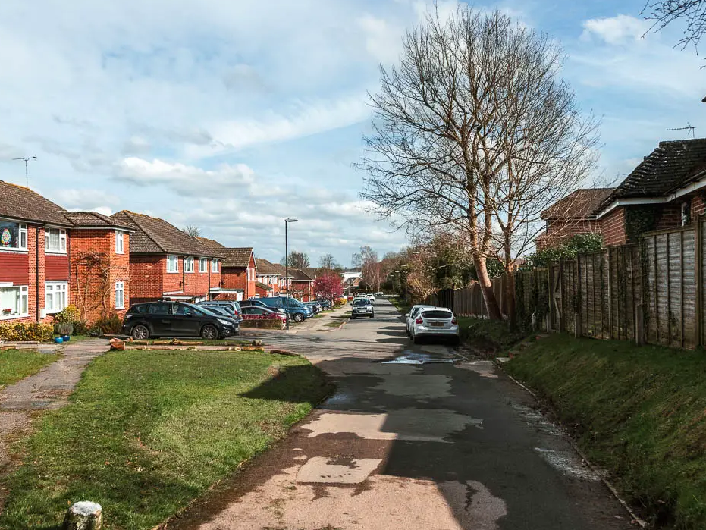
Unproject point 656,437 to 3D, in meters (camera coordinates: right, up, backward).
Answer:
(3.59, -2.04, -7.43)

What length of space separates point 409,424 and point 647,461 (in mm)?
4084

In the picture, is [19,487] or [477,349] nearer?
[19,487]

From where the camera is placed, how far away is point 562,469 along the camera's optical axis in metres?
7.75

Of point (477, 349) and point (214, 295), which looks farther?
point (214, 295)

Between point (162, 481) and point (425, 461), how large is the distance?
330 cm

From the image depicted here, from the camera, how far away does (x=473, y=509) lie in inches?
245

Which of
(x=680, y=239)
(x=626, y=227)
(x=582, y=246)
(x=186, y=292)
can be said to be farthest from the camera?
(x=186, y=292)

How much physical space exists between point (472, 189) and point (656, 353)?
14.1 m

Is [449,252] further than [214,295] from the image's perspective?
No

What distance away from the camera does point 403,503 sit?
250 inches

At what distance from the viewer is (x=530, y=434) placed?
31.7 feet

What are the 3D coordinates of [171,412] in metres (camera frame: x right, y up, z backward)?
(-2.77, -2.26, -9.44)

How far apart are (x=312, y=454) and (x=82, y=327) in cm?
2395

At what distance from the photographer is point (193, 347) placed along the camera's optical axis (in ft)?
68.4

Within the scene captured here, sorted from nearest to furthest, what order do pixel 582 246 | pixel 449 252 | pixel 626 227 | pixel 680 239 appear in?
pixel 680 239 → pixel 626 227 → pixel 582 246 → pixel 449 252

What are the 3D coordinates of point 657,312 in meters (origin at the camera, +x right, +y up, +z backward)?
(5.52, -0.85, -11.42)

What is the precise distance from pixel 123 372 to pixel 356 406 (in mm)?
5740

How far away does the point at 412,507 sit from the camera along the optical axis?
246 inches

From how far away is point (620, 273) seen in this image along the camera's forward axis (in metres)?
13.2

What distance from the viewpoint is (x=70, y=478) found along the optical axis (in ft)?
20.8

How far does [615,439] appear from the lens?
27.1ft

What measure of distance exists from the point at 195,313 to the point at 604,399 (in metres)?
20.2
